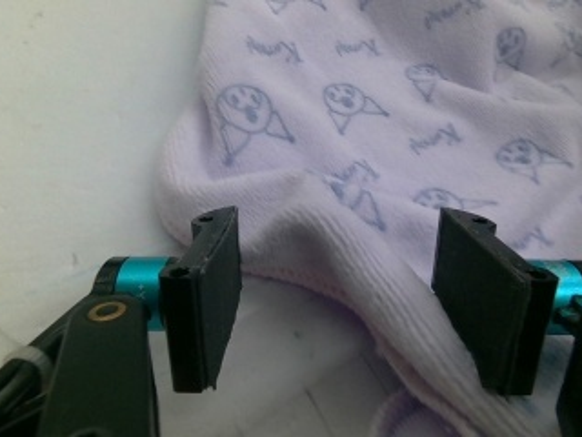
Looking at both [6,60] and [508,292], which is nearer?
[508,292]

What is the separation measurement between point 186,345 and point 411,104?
0.478ft

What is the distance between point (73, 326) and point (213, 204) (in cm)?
4.5

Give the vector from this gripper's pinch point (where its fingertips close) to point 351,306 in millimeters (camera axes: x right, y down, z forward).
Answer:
(3, 15, -13)

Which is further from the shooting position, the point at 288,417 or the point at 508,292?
the point at 288,417

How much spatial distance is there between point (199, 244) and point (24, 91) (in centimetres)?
10.8

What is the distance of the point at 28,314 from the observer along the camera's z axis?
0.10m

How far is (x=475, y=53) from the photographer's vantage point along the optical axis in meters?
0.19

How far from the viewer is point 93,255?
0.367ft

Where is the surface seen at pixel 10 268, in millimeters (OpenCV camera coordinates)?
(-74, 13, 106)

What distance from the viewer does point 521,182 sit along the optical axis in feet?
0.54

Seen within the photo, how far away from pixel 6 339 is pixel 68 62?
103 millimetres

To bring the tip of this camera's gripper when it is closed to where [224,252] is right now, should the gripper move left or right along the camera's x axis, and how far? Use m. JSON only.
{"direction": "left", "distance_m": 0.026}

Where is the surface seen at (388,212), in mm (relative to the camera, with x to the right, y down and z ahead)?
(30, -2, 121)

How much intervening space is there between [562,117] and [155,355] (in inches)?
7.92

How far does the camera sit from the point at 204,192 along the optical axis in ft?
0.33

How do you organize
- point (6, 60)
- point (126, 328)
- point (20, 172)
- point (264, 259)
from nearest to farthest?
1. point (126, 328)
2. point (264, 259)
3. point (20, 172)
4. point (6, 60)

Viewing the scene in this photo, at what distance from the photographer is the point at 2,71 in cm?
14.0

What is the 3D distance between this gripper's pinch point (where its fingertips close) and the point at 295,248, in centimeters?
2.3

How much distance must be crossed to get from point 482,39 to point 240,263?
16.7cm

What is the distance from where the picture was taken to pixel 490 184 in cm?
16.0

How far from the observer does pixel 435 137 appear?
167 mm

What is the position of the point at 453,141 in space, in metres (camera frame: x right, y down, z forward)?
(0.070, -0.033, 0.168)

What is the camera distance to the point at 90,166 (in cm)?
12.7

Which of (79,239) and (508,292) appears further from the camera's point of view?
(79,239)

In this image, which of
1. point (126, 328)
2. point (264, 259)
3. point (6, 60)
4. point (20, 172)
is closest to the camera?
point (126, 328)

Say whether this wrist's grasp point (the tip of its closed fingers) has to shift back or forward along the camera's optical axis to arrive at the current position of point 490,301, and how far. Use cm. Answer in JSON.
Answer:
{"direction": "back", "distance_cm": 3.8}
